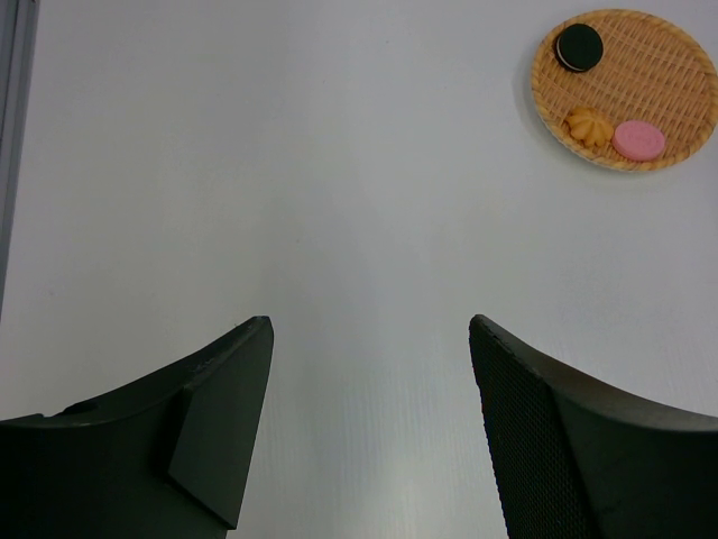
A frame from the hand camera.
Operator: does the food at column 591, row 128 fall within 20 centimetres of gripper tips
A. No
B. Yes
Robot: A. No
